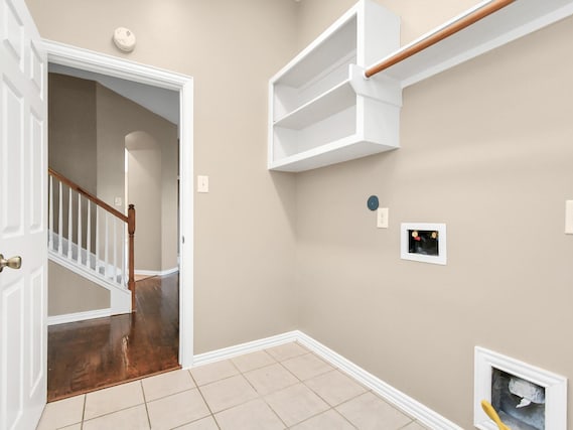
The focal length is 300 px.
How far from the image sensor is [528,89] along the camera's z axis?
117 centimetres

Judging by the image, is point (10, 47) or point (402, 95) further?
point (402, 95)

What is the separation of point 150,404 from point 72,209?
262 cm

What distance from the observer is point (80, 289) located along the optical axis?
306cm

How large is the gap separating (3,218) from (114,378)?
1.37 m

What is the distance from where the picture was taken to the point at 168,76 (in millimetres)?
1981

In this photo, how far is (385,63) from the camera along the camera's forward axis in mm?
1406

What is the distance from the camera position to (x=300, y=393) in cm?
178

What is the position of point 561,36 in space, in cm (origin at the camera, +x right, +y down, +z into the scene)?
(98, -64, 108)

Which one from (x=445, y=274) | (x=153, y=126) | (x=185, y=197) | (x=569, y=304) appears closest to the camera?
(x=569, y=304)

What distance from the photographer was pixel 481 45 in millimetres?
1292

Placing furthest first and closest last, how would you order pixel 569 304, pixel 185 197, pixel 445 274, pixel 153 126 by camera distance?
pixel 153 126, pixel 185 197, pixel 445 274, pixel 569 304

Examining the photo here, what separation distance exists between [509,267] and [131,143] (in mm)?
5932

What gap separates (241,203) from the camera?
7.43 feet

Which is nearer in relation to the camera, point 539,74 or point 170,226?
point 539,74

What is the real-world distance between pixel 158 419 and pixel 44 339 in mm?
776

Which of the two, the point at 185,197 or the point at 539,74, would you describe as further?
the point at 185,197

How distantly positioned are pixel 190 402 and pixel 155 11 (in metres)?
2.44

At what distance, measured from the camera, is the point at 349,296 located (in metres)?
2.03

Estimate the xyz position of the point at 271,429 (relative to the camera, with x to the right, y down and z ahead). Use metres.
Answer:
(-0.08, 1.08, 1.49)

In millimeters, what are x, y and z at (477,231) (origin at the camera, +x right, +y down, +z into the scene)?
(843, 71, 1322)

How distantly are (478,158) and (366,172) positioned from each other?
26.1 inches

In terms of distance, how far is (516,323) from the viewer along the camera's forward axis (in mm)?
1201
